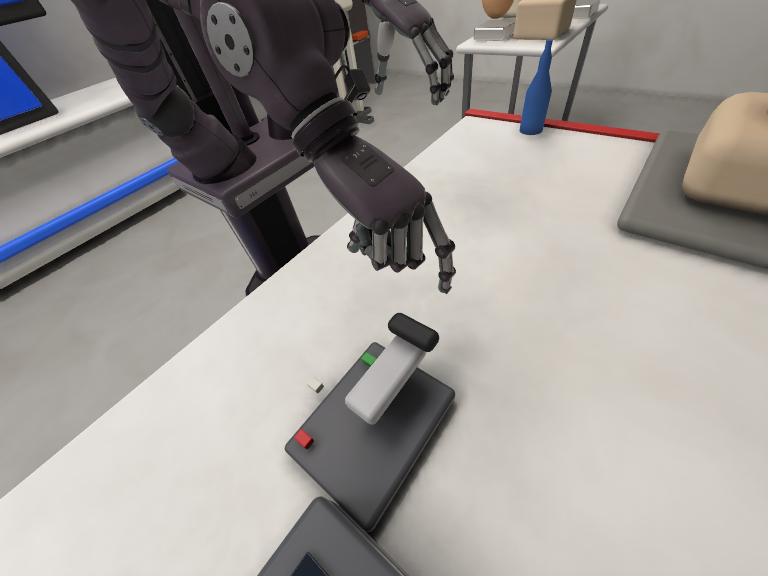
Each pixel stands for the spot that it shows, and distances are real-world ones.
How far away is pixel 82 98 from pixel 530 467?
3.096 metres

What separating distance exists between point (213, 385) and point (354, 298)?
0.292m

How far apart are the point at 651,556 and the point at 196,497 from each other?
55.6 cm

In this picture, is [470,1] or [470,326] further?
[470,1]

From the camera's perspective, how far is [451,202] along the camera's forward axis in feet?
2.650

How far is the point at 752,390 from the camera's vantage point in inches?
17.17

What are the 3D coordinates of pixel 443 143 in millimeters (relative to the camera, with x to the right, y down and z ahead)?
(191, -463, 1020)

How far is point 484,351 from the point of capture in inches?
20.73

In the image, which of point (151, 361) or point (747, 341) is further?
point (151, 361)

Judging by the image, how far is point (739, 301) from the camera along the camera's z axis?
0.525 metres

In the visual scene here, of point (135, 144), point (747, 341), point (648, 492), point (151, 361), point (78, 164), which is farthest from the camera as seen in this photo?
point (135, 144)

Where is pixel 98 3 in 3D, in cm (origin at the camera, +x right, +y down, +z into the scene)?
(-38.8, -38.7, 43.2)

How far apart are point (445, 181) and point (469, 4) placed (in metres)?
3.350

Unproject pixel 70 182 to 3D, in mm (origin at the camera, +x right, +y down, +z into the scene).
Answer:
(-1987, -669, 2018)

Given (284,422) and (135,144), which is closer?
(284,422)

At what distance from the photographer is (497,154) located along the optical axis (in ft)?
3.056

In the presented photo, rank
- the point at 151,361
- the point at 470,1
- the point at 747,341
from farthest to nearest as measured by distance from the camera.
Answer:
the point at 470,1
the point at 151,361
the point at 747,341

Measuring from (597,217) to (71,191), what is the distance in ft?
9.339

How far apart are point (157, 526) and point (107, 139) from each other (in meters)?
2.576

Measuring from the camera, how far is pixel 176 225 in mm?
2337

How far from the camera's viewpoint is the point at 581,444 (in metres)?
0.421

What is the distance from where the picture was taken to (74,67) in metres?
3.309

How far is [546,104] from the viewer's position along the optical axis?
91.9cm
